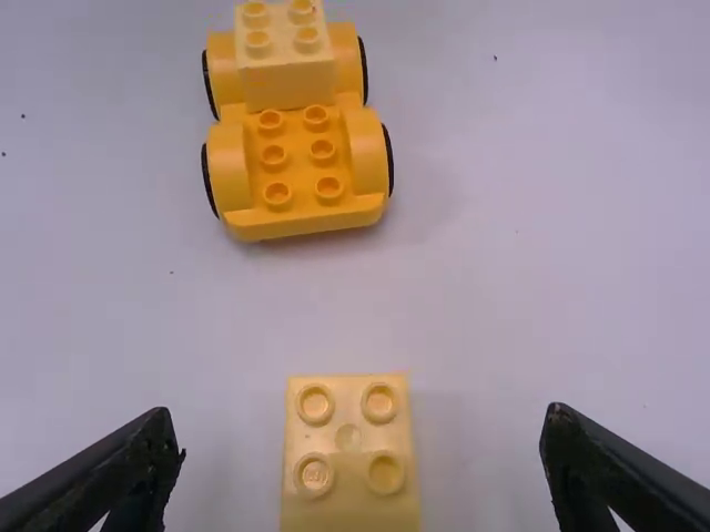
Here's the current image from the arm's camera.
Q1. how far to the paler yellow block at pixel x=351, y=481 from the fingertips
(in centimetres)
A1. 1.3

